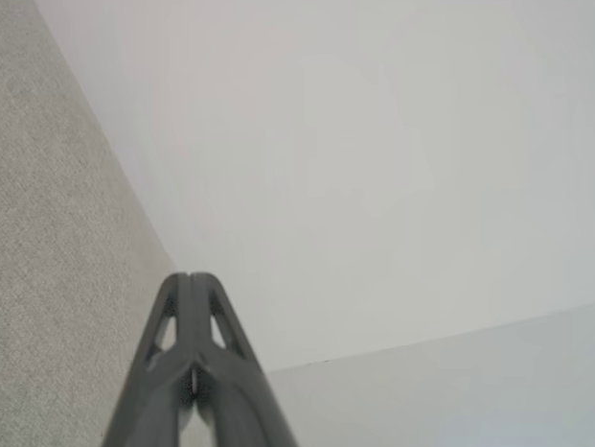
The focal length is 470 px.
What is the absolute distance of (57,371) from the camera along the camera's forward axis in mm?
206

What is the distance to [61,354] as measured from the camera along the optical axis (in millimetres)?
213

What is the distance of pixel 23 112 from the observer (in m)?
0.232

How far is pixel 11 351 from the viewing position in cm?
18.0

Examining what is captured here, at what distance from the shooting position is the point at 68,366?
0.215 meters

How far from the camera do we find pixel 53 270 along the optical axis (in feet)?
0.731

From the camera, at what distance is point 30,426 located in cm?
18.2

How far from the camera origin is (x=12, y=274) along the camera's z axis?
0.192m
